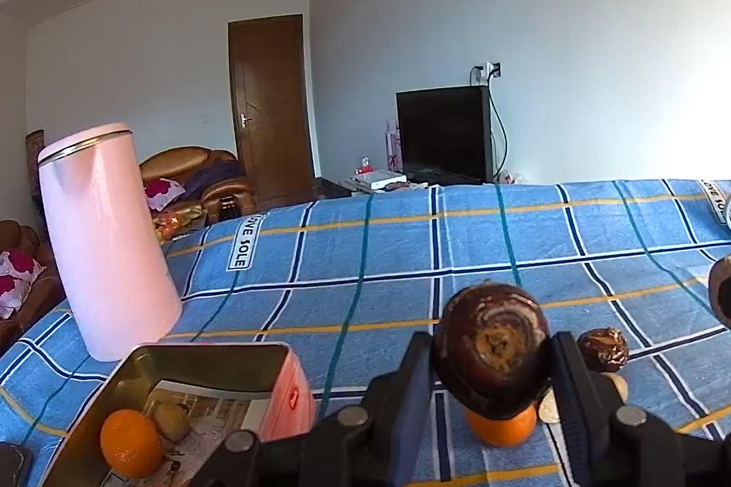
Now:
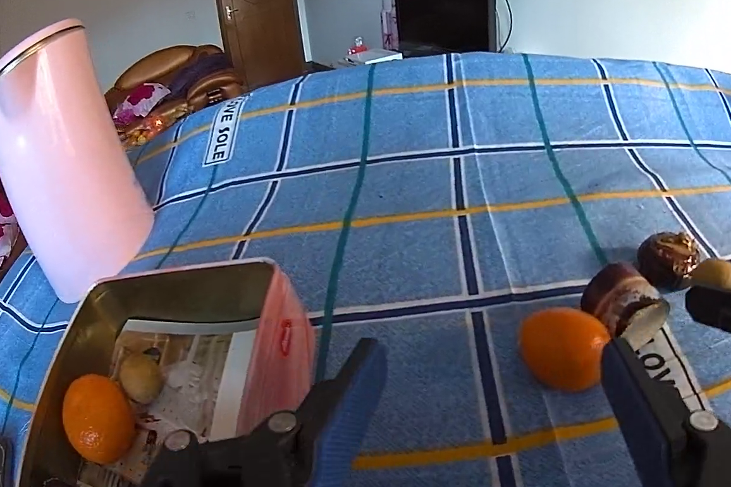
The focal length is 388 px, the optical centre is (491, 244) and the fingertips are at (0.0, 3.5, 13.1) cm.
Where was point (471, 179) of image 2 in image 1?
[446, 296]
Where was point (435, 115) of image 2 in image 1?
[420, 242]
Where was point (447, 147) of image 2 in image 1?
[429, 268]
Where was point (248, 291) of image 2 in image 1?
[265, 370]
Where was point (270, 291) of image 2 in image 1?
[283, 367]
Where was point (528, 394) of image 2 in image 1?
[471, 449]
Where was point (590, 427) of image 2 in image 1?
[516, 472]
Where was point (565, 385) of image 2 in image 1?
[500, 442]
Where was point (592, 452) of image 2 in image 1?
out of view
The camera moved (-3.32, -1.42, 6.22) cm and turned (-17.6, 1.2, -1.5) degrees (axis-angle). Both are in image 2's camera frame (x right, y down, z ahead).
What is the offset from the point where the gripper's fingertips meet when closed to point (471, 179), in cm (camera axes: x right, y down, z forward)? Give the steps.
In image 1: (446, 296)
Lens distortion: small
Corrected for the turn = (446, 296) rotated by (17.6, -1.2, 1.5) degrees = (438, 174)
Disparity in x = 438 - 471 = -33 px
Pixels from centre = 438 - 491 = -53 px
Depth = (focal length · move right - pixels from centre · move ahead) / disparity = (388 · (-3.32) - (-53) · 6.22) / (-33) = (-1288.16 - (-329.66)) / (-33) = -958.5 / (-33) = 29.0 cm
Right of the camera = (x - centre x) · depth / focal length = (471 - 491) · 29.0 / 388 = -1.5 cm
Down from the camera = (y - centre y) · depth / focal length = (179 - 244) · 29.0 / 388 = -4.9 cm
Offset = (right, down, depth) - fingertips = (-1.5, -4.9, 29.0) - (0.0, 3.5, 13.1) = (-1.5, -8.4, 15.9) cm
Is that point where the fingertips would close? no
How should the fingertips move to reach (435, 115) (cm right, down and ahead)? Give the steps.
In image 1: (420, 242)
Lens distortion: too large to triangulate
Estimated depth ≈ 33.0 cm
Right of the camera ≈ -5.0 cm
Down from the camera ≈ -11.6 cm
Offset = (right, down, depth) - fingertips = (-5.0, -11.6, 33.0) - (0.0, 3.5, 13.1) = (-5.0, -15.1, 19.9) cm
Is that point where the fingertips would close? no
